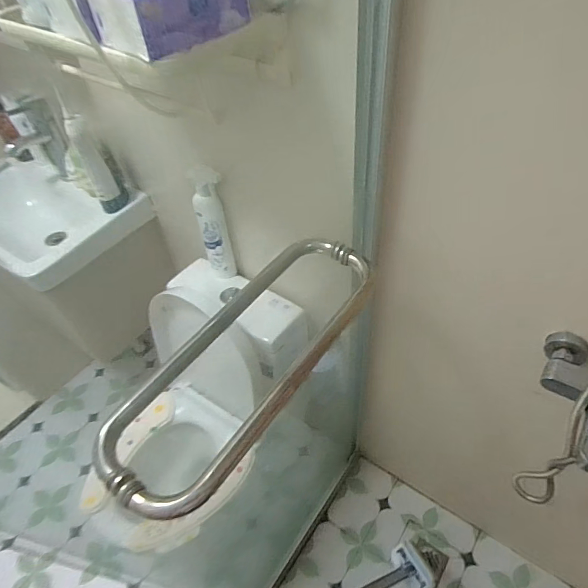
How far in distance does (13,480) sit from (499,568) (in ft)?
6.162

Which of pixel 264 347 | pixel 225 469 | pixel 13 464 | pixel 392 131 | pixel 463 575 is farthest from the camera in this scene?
pixel 13 464

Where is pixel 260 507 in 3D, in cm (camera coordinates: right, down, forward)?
(-11.5, 73.9, 135.9)

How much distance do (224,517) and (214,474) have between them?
3.587ft

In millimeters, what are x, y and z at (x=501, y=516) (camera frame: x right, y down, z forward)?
(679, 729, 1240)

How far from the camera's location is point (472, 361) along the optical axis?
920 millimetres

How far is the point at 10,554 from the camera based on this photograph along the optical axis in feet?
4.859

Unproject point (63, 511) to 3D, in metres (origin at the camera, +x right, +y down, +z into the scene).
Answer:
(-0.883, 0.846, 1.562)

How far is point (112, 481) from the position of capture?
43.2 centimetres

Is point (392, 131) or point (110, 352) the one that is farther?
point (110, 352)

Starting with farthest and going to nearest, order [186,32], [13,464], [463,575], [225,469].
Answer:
[13,464] > [463,575] > [186,32] > [225,469]

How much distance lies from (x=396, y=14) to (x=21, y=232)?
3.421 feet

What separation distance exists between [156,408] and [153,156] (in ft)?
2.217

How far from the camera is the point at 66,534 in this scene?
1.499 metres

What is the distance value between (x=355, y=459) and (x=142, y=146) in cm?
117.2

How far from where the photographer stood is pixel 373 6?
1.603ft

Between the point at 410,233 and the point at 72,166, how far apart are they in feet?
2.830

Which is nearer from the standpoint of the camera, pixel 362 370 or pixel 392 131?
pixel 392 131

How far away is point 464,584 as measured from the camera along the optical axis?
113.6 centimetres

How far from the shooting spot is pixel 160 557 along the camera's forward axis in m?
1.297

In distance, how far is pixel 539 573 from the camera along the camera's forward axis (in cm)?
113.1

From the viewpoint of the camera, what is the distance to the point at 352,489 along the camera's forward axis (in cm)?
136.8

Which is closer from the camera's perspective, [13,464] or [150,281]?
[150,281]
